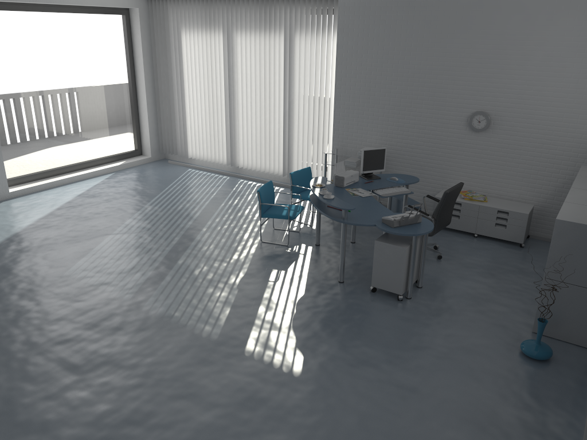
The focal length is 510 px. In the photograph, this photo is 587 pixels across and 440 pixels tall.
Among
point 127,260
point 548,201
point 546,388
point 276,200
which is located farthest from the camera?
point 276,200

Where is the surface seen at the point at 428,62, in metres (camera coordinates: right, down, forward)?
(1.89, -2.20, 7.11)

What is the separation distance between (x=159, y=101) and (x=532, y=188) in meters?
7.19

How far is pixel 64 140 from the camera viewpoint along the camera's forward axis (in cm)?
920

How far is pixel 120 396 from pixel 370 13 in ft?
19.9

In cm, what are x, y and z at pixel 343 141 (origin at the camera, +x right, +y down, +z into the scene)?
(80, -126, 820)

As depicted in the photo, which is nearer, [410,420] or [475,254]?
[410,420]

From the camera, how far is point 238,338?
4.64 m

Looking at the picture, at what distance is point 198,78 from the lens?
9.60m

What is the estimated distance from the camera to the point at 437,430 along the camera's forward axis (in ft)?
11.8

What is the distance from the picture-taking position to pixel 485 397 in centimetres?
394

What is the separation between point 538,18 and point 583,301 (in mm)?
3674

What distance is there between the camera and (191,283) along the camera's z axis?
18.4ft

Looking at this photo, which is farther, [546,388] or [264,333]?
[264,333]

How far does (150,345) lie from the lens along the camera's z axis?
451 cm

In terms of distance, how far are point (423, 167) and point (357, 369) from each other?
4.17 m

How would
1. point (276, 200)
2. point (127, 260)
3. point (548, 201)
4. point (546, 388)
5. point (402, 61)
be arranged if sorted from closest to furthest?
point (546, 388)
point (127, 260)
point (548, 201)
point (402, 61)
point (276, 200)

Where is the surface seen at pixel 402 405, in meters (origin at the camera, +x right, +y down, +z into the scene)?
(0.82, 1.40, 3.84)

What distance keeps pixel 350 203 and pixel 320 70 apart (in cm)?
366

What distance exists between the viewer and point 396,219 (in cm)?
521

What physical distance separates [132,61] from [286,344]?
7.55m

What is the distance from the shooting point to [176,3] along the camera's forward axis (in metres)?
9.31
